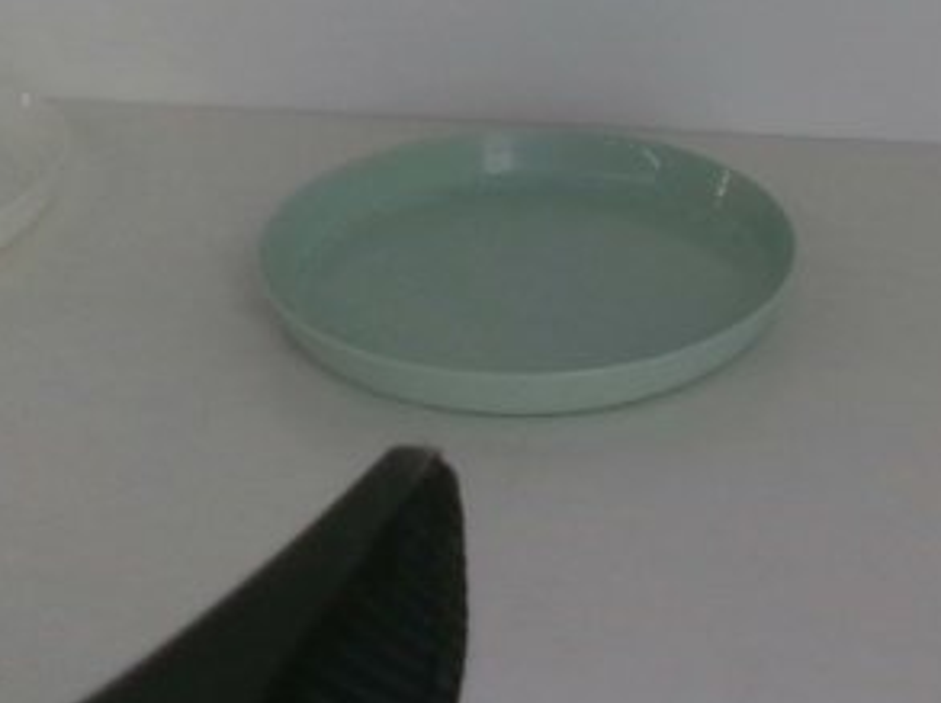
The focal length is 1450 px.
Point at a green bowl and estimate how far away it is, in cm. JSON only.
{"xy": [509, 271], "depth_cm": 52.9}
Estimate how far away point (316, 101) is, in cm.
65.9
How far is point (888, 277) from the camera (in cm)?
53.7
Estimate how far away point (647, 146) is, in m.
0.588
